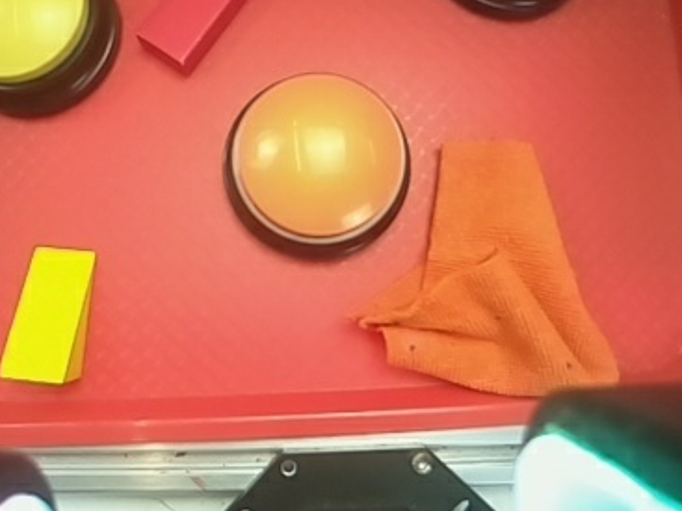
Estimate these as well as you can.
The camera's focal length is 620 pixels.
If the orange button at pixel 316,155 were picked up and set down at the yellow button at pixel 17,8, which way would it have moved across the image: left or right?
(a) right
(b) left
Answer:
b
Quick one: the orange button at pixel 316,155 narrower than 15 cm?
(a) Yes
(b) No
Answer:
a
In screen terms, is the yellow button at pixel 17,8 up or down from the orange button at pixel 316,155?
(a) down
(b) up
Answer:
b
